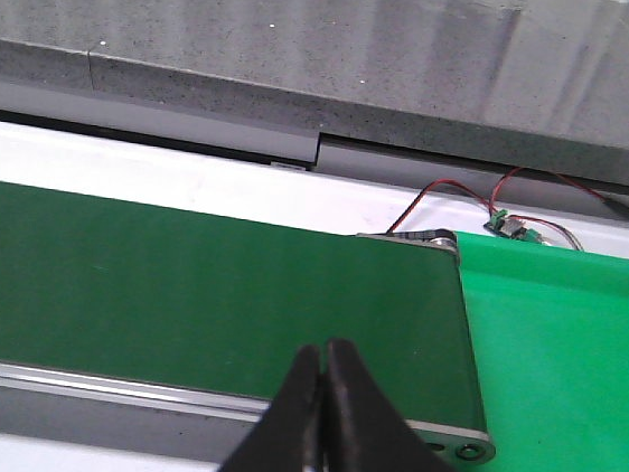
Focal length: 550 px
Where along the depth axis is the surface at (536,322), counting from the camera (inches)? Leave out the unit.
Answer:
18.1
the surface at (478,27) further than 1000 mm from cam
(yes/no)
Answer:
no
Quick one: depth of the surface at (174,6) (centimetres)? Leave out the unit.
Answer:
65.0
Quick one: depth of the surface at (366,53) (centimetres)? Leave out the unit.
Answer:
62.9
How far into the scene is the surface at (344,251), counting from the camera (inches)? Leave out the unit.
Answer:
15.6
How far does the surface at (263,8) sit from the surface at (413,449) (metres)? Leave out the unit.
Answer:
0.700
